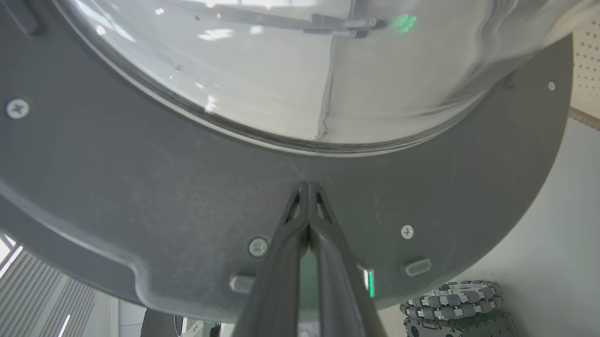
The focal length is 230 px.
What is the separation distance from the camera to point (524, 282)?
38.5 cm

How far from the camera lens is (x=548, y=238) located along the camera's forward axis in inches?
14.38

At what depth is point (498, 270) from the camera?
0.43 m

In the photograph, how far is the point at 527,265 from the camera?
0.39m

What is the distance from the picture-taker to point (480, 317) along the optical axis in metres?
0.40

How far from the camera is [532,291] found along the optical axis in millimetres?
370
